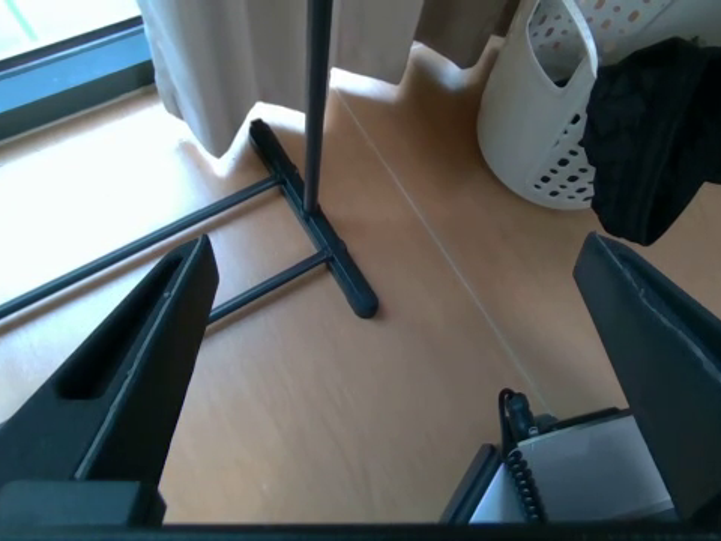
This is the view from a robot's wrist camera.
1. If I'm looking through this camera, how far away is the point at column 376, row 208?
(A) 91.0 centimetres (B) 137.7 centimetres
A
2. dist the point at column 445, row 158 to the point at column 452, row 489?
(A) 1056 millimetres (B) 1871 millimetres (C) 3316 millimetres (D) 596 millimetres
D
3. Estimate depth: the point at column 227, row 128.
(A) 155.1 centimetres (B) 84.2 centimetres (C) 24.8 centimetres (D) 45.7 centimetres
B
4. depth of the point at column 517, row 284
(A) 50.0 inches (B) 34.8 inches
B
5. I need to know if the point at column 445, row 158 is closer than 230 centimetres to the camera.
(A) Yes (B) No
A
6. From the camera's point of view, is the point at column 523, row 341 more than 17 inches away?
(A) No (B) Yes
B
